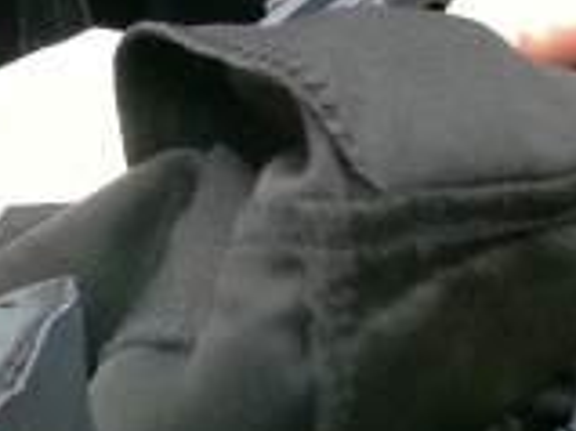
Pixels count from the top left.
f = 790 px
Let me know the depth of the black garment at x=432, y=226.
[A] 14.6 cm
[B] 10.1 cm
[B]

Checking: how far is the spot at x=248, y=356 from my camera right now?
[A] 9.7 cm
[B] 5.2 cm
[A]

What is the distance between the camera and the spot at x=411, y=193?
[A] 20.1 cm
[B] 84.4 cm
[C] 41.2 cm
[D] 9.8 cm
[D]

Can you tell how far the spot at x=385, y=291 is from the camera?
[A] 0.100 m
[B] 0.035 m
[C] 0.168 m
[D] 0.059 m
[A]

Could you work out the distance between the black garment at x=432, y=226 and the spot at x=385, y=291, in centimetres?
1.0 cm.

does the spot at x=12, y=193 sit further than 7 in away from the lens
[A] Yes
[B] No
[A]

